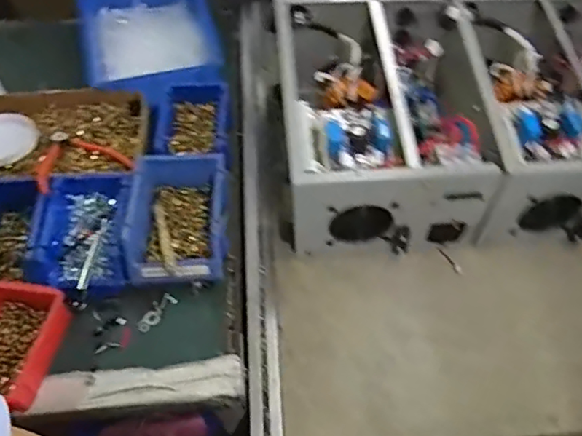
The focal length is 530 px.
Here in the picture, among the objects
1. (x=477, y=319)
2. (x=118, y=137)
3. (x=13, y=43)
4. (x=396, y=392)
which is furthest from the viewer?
(x=13, y=43)

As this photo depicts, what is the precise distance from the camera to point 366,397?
661 millimetres

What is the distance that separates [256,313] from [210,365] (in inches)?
4.17

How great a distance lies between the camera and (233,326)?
2.358ft

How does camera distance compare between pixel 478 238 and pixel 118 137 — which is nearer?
pixel 478 238

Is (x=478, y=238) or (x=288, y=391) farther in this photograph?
(x=478, y=238)

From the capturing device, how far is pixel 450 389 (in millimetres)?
659

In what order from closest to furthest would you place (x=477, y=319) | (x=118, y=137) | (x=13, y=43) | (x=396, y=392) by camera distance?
1. (x=396, y=392)
2. (x=477, y=319)
3. (x=118, y=137)
4. (x=13, y=43)

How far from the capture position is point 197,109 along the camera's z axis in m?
0.903

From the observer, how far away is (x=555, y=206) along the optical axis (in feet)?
2.348

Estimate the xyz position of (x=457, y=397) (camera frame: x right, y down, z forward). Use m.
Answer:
(0.213, 0.231, 0.652)

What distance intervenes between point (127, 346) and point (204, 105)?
411 mm

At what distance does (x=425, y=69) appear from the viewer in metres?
0.961

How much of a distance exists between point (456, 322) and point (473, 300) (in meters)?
0.045

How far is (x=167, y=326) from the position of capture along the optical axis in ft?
2.359

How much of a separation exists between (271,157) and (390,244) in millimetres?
282

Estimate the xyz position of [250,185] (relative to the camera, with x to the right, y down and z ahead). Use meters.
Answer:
(-0.066, -0.053, 0.898)

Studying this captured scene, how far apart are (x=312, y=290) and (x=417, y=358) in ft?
0.565

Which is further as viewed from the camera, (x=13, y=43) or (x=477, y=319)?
(x=13, y=43)

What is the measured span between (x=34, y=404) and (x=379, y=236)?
1.582 feet

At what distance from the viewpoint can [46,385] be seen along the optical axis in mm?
672

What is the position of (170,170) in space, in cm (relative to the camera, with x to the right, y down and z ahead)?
(-17.1, -6.7, 79.3)

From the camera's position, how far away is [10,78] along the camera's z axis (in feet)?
3.601
